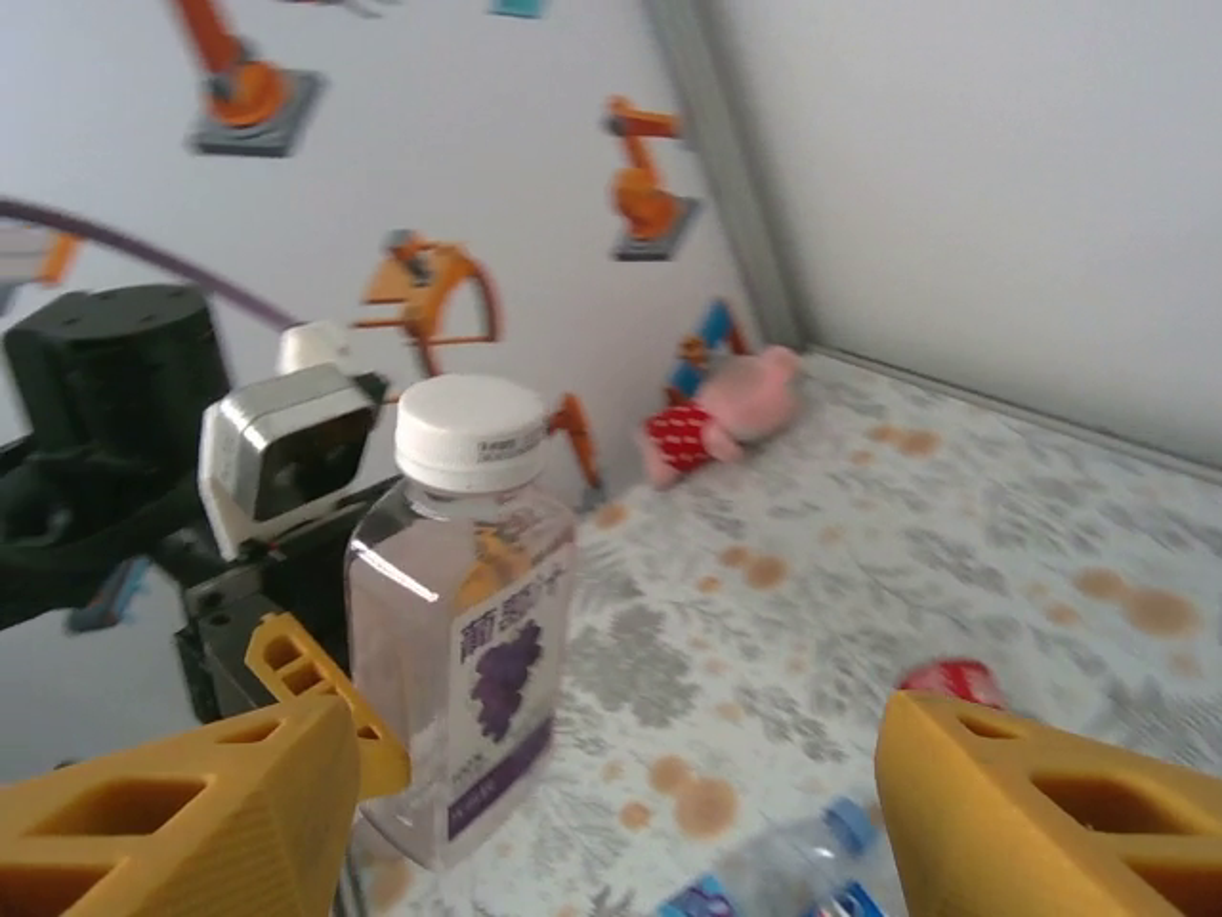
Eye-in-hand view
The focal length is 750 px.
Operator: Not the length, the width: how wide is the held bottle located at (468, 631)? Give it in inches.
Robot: 2.7 inches
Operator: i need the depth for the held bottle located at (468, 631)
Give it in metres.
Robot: 0.202 metres
